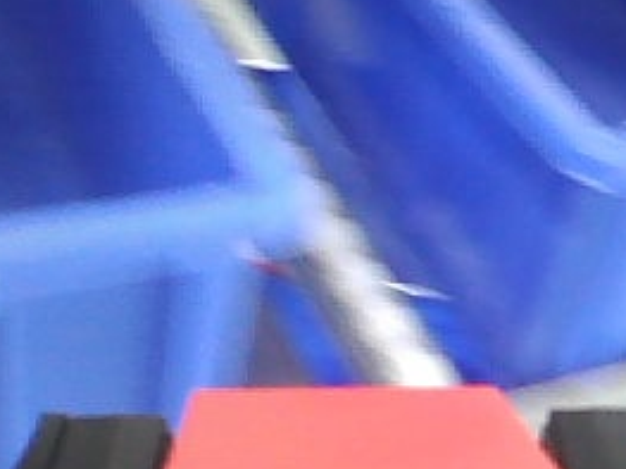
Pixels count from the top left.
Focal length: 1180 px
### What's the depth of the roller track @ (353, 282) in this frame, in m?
0.662 m

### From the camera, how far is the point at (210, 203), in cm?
40.7 cm

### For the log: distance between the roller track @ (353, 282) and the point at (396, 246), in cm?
4.8 cm

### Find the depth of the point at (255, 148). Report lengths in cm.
43.7 cm

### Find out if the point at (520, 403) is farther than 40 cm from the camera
Yes

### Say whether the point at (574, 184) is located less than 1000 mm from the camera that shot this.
Yes

